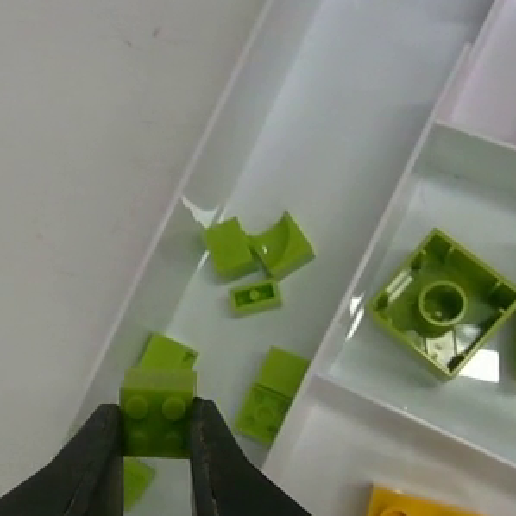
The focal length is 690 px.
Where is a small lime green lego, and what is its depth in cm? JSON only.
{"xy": [226, 242], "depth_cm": 22.4}
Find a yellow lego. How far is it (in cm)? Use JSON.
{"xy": [399, 515], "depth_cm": 19.1}
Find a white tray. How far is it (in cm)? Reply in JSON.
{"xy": [339, 126], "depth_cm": 23.5}
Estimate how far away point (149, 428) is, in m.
0.15
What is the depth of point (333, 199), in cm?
23.2
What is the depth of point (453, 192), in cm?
21.7
